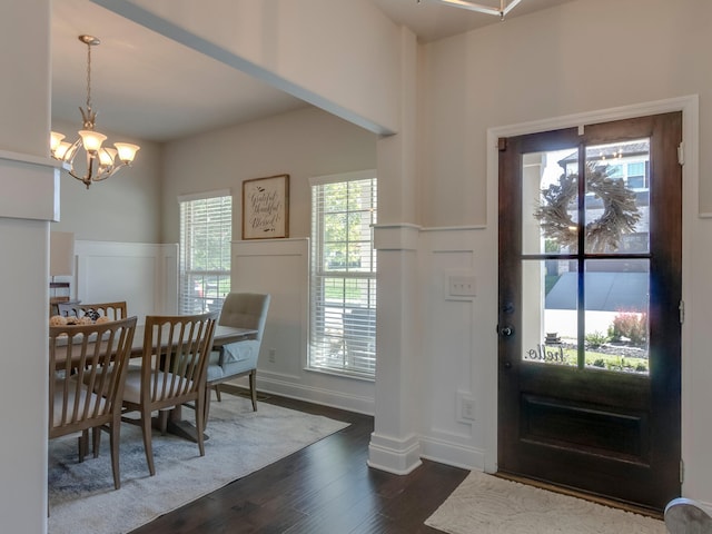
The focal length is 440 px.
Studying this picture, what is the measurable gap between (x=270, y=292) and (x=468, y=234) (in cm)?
232

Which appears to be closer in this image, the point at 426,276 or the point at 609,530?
the point at 609,530

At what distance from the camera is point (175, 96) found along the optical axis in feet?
12.8

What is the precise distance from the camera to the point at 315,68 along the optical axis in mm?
2152

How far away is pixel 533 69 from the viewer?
2596 millimetres

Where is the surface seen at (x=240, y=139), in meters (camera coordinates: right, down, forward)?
(-1.22, -1.34, 4.67)

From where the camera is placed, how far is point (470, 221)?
2.77 meters

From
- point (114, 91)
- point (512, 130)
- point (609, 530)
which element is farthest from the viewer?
point (114, 91)

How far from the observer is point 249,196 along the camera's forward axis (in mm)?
4570

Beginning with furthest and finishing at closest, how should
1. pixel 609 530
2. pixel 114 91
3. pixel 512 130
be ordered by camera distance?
pixel 114 91, pixel 512 130, pixel 609 530

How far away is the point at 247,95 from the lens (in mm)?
3850

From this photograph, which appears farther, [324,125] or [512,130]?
[324,125]

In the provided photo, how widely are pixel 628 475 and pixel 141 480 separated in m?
2.67

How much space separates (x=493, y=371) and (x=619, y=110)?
1595 millimetres

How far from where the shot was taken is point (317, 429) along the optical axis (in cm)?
338

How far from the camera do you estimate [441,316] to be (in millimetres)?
2877

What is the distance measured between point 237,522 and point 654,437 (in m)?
2.14

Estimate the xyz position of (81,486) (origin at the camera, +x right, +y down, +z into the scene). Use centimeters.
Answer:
(-153, 122, 246)

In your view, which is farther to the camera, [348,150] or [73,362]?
[348,150]

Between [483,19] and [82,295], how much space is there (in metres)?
4.58

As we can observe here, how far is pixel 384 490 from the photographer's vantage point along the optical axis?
2.49 meters

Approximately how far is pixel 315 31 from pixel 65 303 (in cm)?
347

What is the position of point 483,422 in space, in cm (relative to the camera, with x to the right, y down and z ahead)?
(78, 95, 271)
